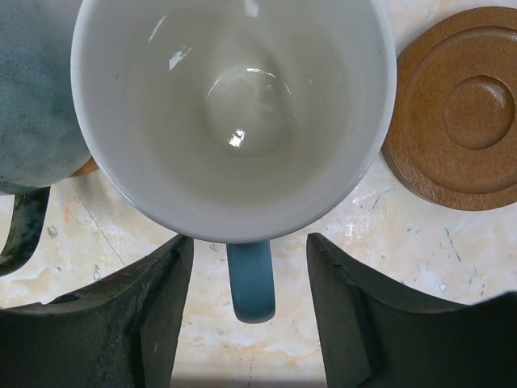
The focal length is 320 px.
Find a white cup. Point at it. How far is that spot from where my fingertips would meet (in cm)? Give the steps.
Where the fingertips would meet: at (250, 239), depth ≈ 14.9 cm
White cup: at (236, 116), depth ≈ 14.8 cm
Forward = object depth - fingertip depth = 14.8 - 14.9 = -0.1 cm
Right of the fingertips ≈ -0.7 cm
Down from the fingertips ≈ -5.7 cm
Total distance = sqrt(forward^2 + right^2 + down^2) = sqrt((-0.1)^2 + (-0.7)^2 + (-5.7)^2) = 5.7 cm
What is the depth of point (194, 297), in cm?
20.4
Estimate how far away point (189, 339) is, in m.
0.209
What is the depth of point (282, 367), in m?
0.211
